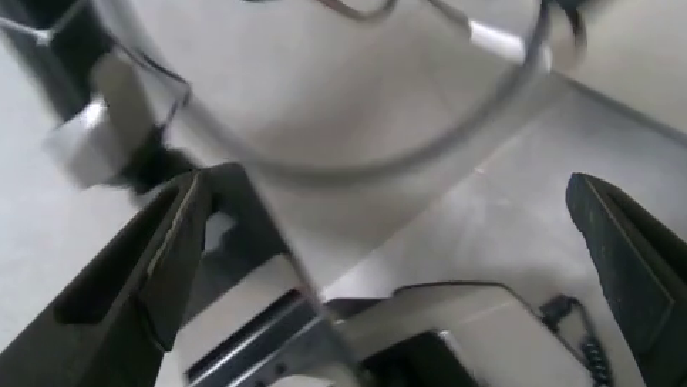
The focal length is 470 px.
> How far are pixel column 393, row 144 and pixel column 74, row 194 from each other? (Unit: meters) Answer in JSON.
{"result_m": 0.528}
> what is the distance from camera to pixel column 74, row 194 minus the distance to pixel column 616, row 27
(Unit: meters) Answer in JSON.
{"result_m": 0.114}
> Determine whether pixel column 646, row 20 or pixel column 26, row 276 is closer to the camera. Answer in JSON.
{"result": "pixel column 646, row 20"}
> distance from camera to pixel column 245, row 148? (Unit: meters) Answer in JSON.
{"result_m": 0.766}
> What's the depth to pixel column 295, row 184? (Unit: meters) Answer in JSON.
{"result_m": 0.841}
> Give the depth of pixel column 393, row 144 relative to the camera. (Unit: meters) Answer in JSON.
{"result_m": 0.858}
